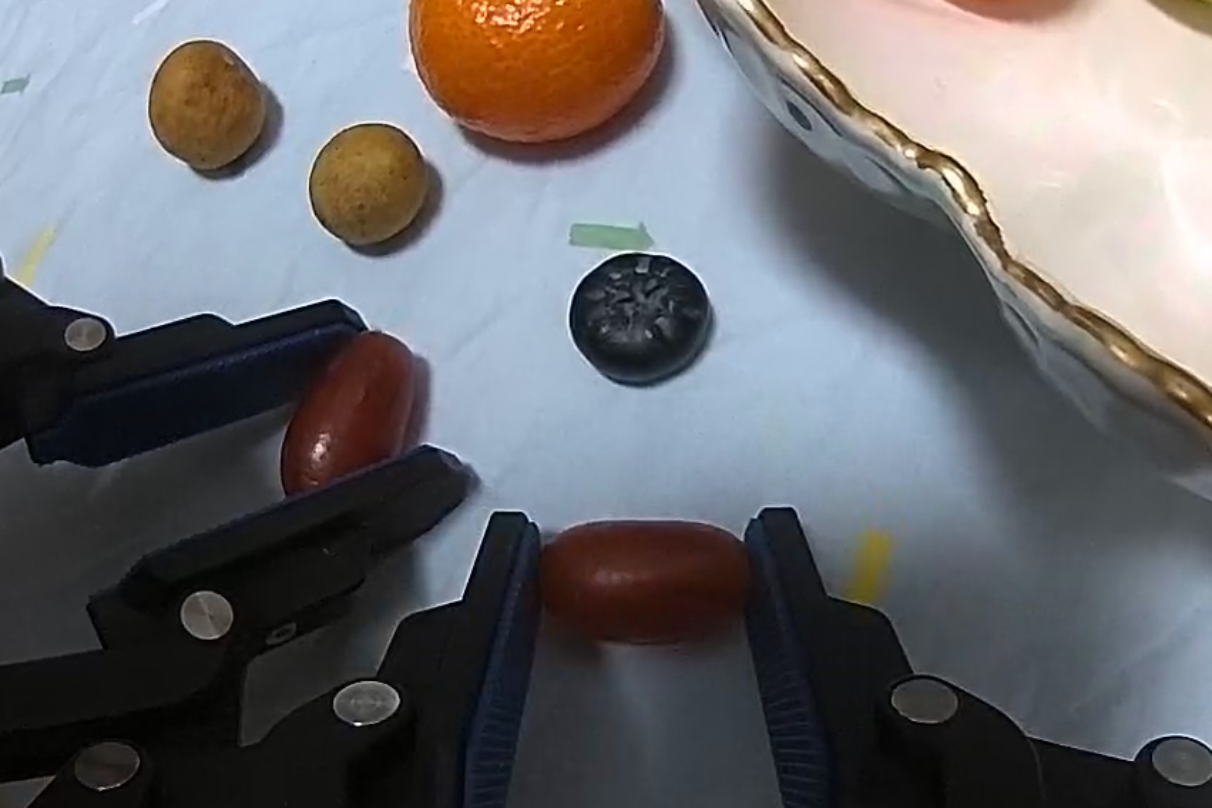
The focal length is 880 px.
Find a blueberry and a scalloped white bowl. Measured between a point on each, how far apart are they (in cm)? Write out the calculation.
Blueberry: pixel (638, 311), depth ≈ 13.5 cm
Scalloped white bowl: pixel (1152, 170), depth ≈ 13.3 cm
Offset in the image plane ≈ 9.3 cm
Depth offset = 13.5 - 13.3 = 0.2 cm
Total distance = √(offset in the image plane² + depth offset²) = √(9.3² + 0.2²) = 9.3 cm
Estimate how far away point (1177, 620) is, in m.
0.109
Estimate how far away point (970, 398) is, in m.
0.131
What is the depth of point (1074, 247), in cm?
12.4
